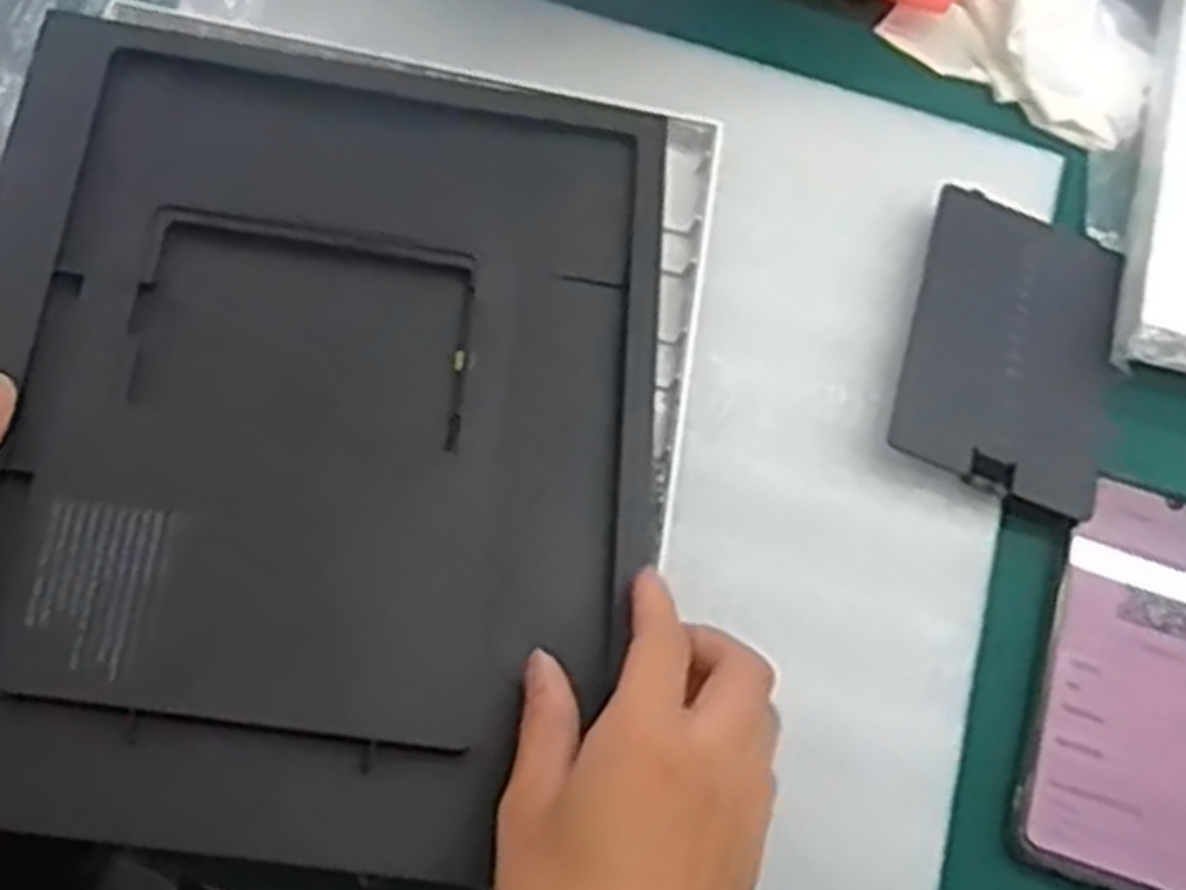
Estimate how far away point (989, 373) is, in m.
0.47
